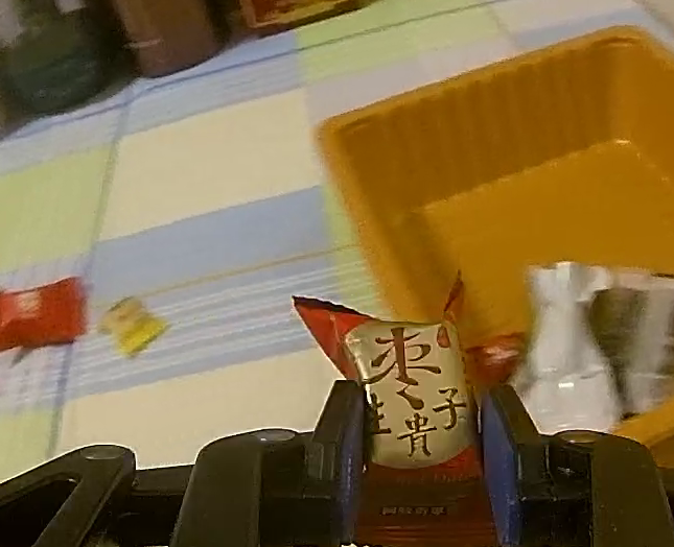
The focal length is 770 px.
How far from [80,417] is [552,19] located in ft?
1.56

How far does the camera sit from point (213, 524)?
78 millimetres

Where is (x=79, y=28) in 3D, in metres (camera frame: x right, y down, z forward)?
(-0.247, -0.226, 0.689)

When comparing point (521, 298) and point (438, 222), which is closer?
point (521, 298)

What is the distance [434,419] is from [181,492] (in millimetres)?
58

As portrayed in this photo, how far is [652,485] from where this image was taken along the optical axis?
0.08 m

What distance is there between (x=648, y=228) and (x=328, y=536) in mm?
358

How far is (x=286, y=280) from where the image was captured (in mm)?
456

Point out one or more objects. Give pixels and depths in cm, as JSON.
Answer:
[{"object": "small yellow candy", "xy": [133, 325], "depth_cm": 45.5}, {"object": "red packet", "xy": [37, 313], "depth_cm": 46.4}, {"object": "orange tray", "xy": [633, 161], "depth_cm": 44.7}]

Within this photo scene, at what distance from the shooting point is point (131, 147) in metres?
0.64

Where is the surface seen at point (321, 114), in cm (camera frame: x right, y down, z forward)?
(-1.3, -12.1, 58.9)

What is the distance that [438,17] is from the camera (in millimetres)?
663

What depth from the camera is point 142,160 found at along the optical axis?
61.4cm

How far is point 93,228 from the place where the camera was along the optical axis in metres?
0.56

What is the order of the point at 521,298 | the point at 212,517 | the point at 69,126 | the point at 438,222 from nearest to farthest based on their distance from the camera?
the point at 212,517 → the point at 521,298 → the point at 438,222 → the point at 69,126

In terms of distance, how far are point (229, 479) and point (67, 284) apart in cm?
43.3

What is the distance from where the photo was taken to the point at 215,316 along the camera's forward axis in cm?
44.8
